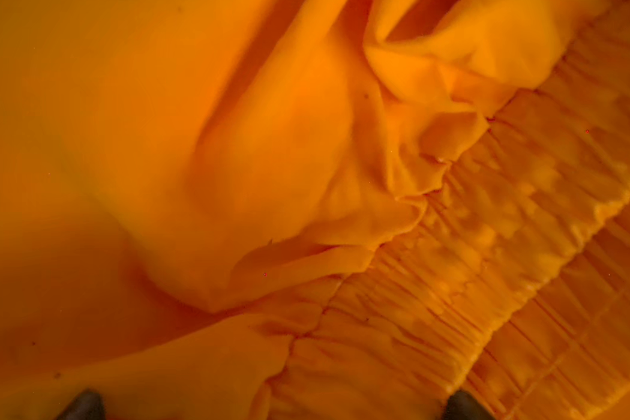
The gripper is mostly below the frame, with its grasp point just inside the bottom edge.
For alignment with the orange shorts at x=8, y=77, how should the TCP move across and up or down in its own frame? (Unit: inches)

2.6 left, 2.5 up

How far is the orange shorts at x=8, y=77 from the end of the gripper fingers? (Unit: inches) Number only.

4.0

